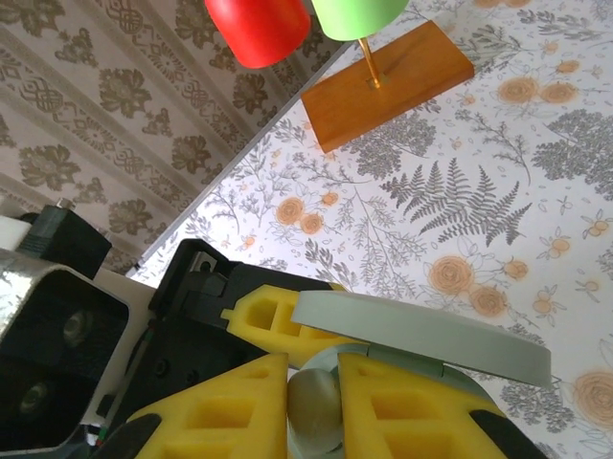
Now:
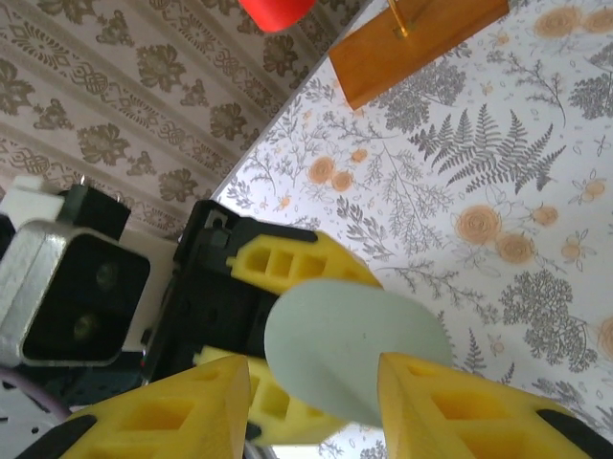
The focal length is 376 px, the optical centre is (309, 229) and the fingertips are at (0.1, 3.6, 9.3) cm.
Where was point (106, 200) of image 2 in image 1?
[86, 228]
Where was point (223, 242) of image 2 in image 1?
[218, 291]
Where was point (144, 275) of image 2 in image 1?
[120, 327]
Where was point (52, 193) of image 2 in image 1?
[11, 216]
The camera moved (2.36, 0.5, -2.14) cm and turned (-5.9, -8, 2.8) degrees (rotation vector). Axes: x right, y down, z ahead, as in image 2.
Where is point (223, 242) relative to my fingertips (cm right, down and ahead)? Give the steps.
Same point in image 1: (218, 291)
Lens distortion: small
Corrected for the turn = (218, 291) rotated by (5.9, 8, -2.8) degrees = (275, 254)
Disparity in x = 275 - 223 = 52 px
Pixels from centre = 275 - 309 = -34 px
Depth = (focal length * move right - pixels from centre * move ahead) / disparity = (376 * 2.36 - (-34) * (-2.14)) / 52 = (887.36 - 72.76) / 52 = 814.6 / 52 = 15.7 cm
Right of the camera = (x - centre x) * depth / focal length = (223 - 309) * 15.7 / 376 = -3.6 cm
Down from the camera = (y - centre y) * depth / focal length = (242 - 229) * 15.7 / 376 = 0.5 cm
From the fingertips = (right, down, depth) - fingertips = (-3.6, 0.5, 15.7) - (0.1, 3.6, 9.3) = (-3.7, -3.1, 6.4) cm
If I closed now, would that point be between the fingertips? no
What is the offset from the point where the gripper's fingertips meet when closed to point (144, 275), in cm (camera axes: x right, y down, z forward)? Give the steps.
Same point in image 1: (120, 327)
Lens distortion: small
Corrected for the turn = (120, 327) rotated by (5.9, 8, -2.8) degrees = (189, 289)
Disparity in x = 189 - 144 = 45 px
Pixels from centre = 189 - 309 = -120 px
Depth = (focal length * move right - pixels from centre * move ahead) / disparity = (376 * 2.36 - (-120) * (-2.14)) / 45 = (887.36 - 256.8) / 45 = 630.56 / 45 = 14.0 cm
Right of the camera = (x - centre x) * depth / focal length = (144 - 309) * 14.0 / 376 = -6.1 cm
Down from the camera = (y - centre y) * depth / focal length = (275 - 229) * 14.0 / 376 = 1.7 cm
From the fingertips = (right, down, depth) - fingertips = (-6.1, 1.7, 14.0) - (0.1, 3.6, 9.3) = (-6.2, -1.9, 4.7) cm
If I closed now, would that point be between the fingertips? no
